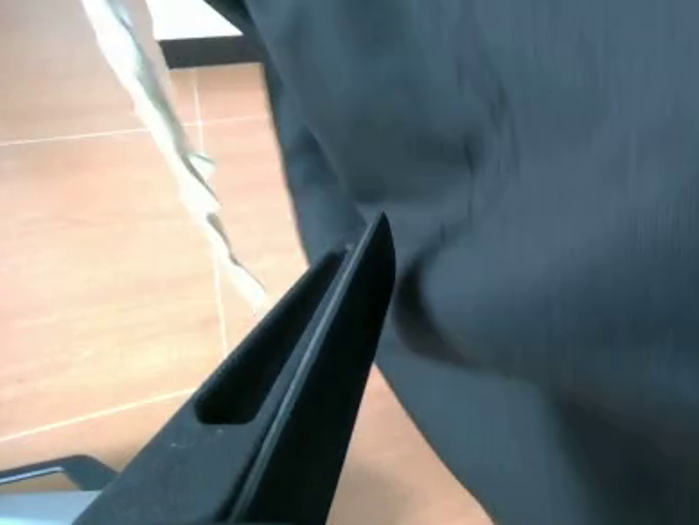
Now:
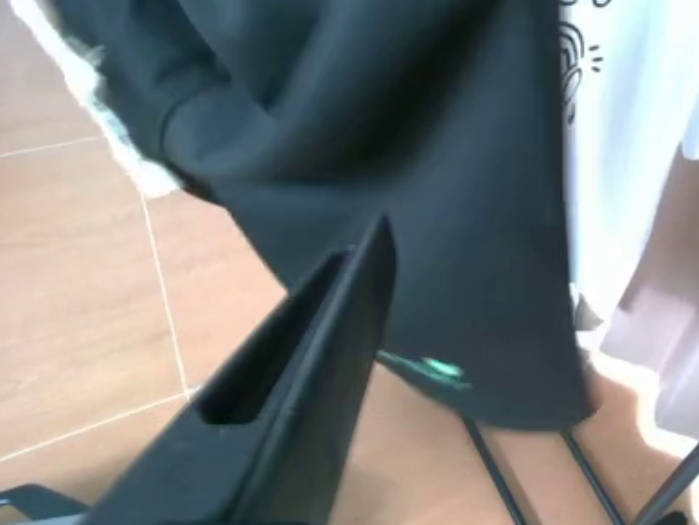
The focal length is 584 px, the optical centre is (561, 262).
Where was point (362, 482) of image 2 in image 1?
[386, 488]
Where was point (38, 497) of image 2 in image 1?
[88, 468]
